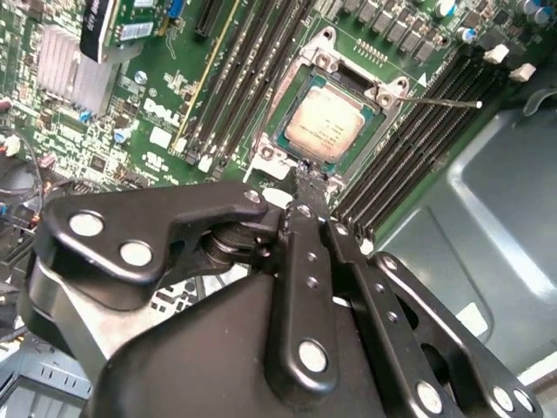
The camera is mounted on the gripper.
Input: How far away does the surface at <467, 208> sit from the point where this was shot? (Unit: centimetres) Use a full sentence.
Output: In camera coordinates, the surface at <467, 208> has a depth of 20.7cm.
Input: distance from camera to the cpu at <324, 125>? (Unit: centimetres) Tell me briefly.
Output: The depth of the cpu at <324, 125> is 22.7cm.
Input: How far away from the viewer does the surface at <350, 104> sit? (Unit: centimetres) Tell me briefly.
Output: The depth of the surface at <350, 104> is 22.0cm.
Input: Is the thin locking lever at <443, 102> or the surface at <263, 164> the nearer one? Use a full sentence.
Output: Measured from the camera, the closer of the thin locking lever at <443, 102> and the surface at <263, 164> is the thin locking lever at <443, 102>.
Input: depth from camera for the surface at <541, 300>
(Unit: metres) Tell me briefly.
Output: The surface at <541, 300> appears at a camera distance of 0.141m.
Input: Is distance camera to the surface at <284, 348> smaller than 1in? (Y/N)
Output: N
